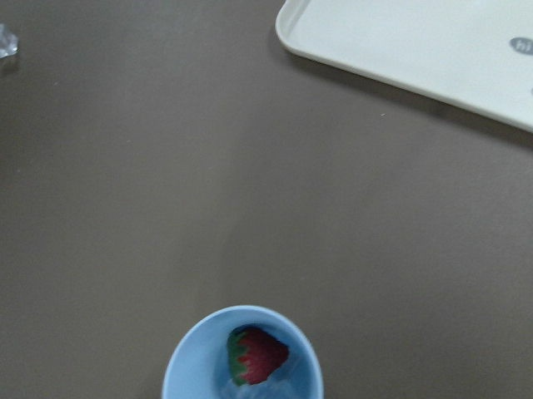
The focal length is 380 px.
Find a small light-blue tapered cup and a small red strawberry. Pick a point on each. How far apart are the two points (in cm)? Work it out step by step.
Small light-blue tapered cup: at (196, 374), depth ≈ 21.4 cm
Small red strawberry: at (256, 353), depth ≈ 23.2 cm
Offset across the image ≈ 3.3 cm
Depth offset = 23.2 - 21.4 = 1.8 cm
Distance = √(offset across the image² + depth offset²) = √(3.3² + 1.8²) = 3.8 cm
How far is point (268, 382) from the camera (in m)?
0.243
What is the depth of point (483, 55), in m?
0.313
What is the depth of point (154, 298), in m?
0.288
